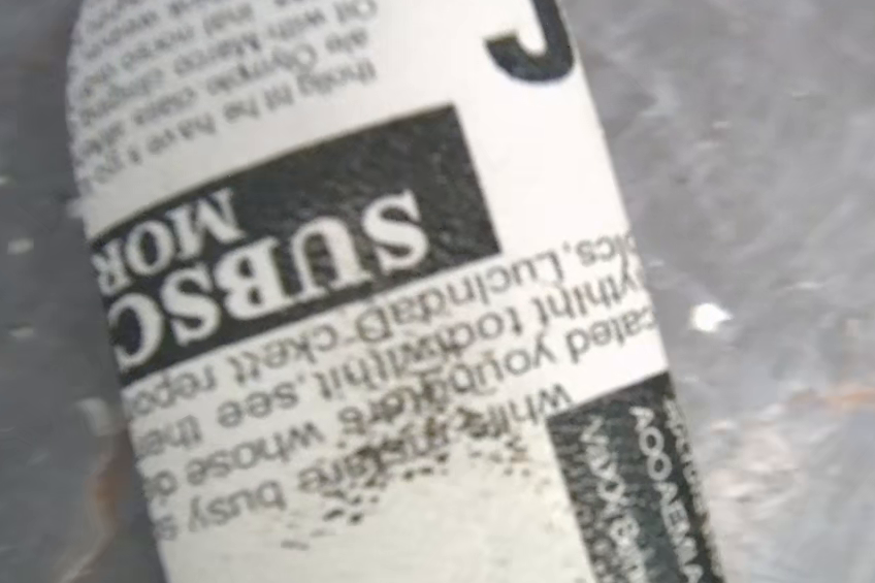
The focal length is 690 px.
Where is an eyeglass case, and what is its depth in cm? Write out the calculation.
Location: (367, 406)
Opposite edges: (152, 520), (671, 385)
Span in pixels = √((671 - 152)² + (520 - 385)²) = 536 px
Physical span ≈ 5.9 cm
Depth = focal length · physical span / span in pixels = 690 · 5.9 / 536 = 7.6 cm
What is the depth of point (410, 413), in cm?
7.2
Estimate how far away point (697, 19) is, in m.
0.121
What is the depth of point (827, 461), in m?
0.123
